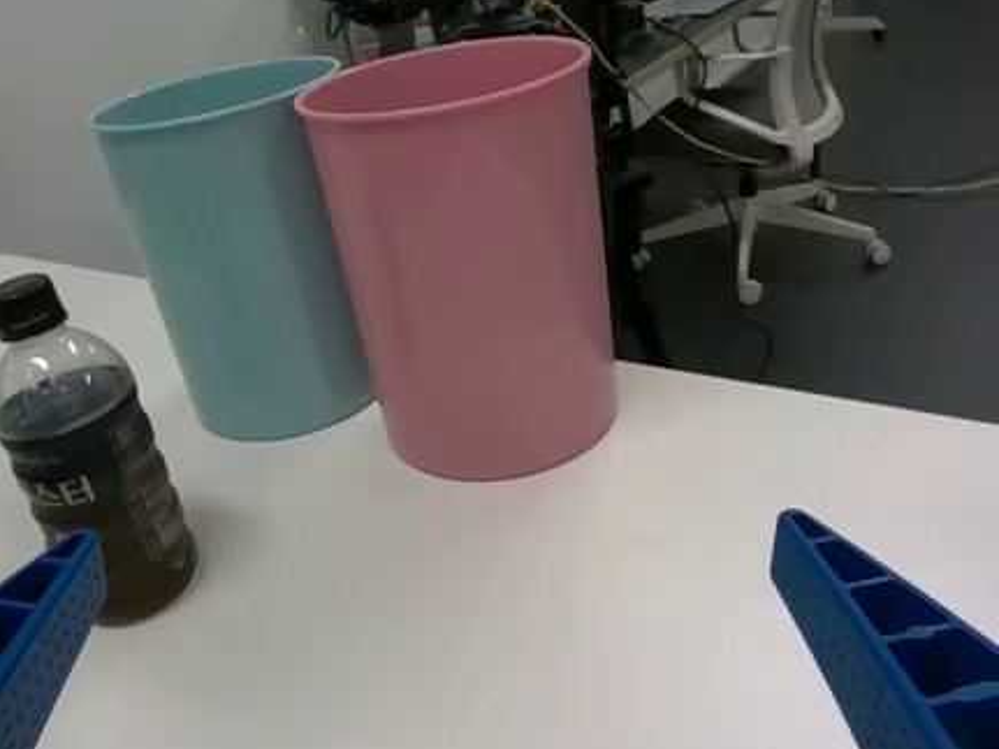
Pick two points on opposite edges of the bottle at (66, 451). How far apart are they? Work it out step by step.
Physical size ~ 6.6 cm
Opposite edges: (14, 472), (148, 421)
Size in the image = sqrt((148 - 14)**2 + (472 - 421)**2) = 143 px
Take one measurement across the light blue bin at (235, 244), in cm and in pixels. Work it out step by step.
Physical size ~ 26.6 cm
Opposite edges: (211, 72), (266, 438)
Size in the image = sqrt((266 - 211)**2 + (438 - 72)**2) = 370 px
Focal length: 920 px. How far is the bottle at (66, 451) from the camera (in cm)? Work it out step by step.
Distance from the camera = focal length * physical size / size in the image = 920 * 6.6 / 143 = 42.5 cm
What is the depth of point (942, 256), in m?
2.42
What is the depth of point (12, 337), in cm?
41.6
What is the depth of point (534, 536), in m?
0.48
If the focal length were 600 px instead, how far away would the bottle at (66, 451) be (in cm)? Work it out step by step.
Distance from the camera = focal length * physical size / size in the image = 600 * 6.6 / 143 = 27.7 cm
